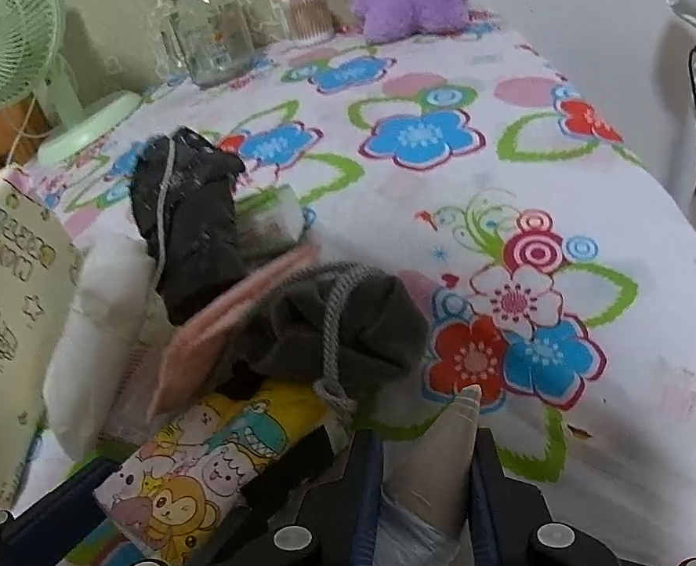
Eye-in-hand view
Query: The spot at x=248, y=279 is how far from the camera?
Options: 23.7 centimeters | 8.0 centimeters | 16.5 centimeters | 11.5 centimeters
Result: 16.5 centimeters
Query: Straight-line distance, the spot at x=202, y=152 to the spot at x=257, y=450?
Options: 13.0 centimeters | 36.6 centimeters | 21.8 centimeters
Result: 13.0 centimeters
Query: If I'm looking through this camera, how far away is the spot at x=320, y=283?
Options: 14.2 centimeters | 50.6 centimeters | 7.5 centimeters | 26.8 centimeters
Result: 14.2 centimeters
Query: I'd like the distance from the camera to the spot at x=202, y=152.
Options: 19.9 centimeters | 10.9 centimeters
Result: 19.9 centimeters
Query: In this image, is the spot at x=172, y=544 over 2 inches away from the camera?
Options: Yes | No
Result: Yes
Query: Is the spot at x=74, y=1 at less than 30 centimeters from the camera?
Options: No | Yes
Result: No
